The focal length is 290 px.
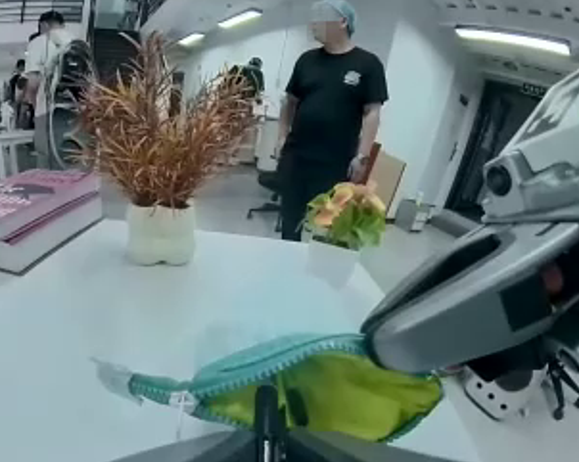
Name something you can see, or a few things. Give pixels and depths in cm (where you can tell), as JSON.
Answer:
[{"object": "thin black pen", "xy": [267, 434]}, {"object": "pink book", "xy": [16, 217], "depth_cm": 26.0}, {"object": "person", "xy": [332, 108]}, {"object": "pouch", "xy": [223, 372], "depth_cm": 11.2}]

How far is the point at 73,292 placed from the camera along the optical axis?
0.865 ft

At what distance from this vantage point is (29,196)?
0.989 feet

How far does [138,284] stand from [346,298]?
0.262m

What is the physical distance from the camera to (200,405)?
0.347ft

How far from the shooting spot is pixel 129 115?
26.3 cm

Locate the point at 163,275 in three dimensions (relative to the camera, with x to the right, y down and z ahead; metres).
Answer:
(-0.155, 0.051, 0.334)

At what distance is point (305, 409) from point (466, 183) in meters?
5.159

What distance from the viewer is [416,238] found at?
3518 millimetres

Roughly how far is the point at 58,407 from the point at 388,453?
0.707 feet

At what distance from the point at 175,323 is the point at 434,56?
3.951m

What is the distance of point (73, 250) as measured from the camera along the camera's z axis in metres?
0.343

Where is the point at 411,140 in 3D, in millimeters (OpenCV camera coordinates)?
(1444, -1103, 3388)

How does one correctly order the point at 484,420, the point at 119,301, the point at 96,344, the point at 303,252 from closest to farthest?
the point at 96,344, the point at 119,301, the point at 303,252, the point at 484,420

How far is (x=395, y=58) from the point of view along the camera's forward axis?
277.5cm

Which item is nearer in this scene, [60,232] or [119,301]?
[119,301]

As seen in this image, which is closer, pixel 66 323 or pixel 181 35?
pixel 66 323

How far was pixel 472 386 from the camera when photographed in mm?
1216
